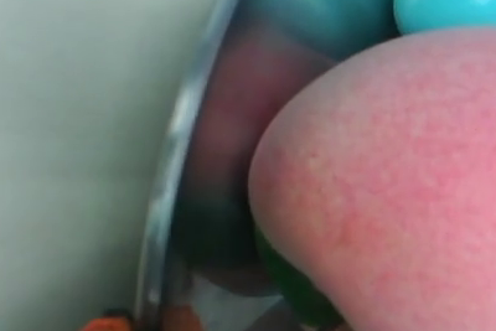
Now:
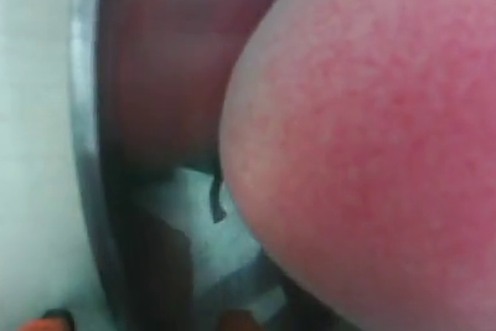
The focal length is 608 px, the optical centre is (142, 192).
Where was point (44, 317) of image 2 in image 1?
on the gripper
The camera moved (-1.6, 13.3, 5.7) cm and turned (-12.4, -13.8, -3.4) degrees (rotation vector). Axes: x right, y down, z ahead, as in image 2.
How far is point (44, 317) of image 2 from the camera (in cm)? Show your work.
Match in image 1: it moves with the camera, so can't triangulate
Depth ≈ 10.9 cm
